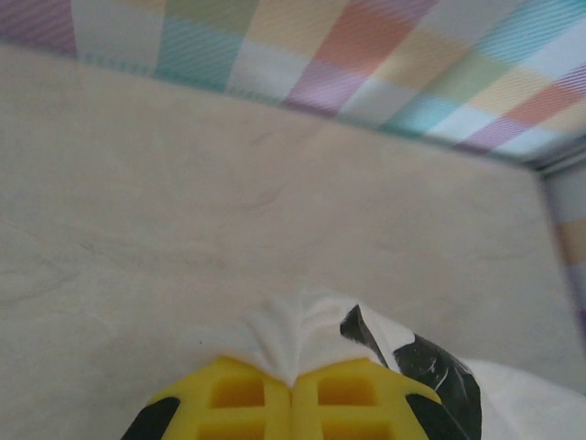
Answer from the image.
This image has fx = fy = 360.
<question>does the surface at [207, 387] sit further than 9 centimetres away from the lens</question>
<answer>No.</answer>
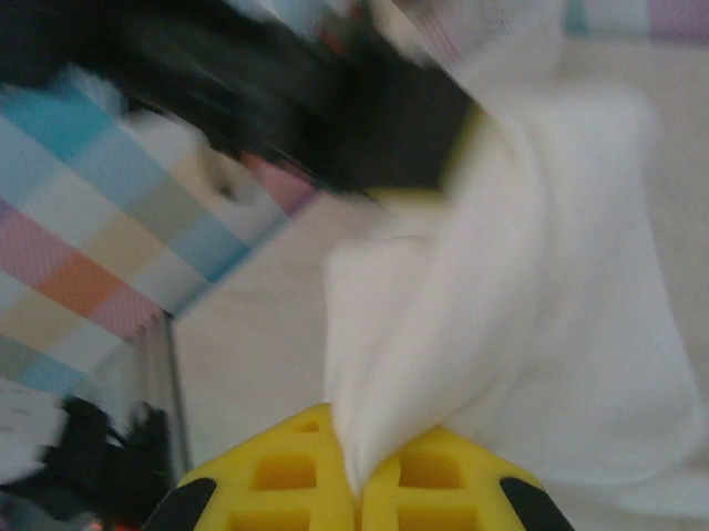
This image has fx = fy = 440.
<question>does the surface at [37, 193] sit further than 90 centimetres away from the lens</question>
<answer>No.</answer>
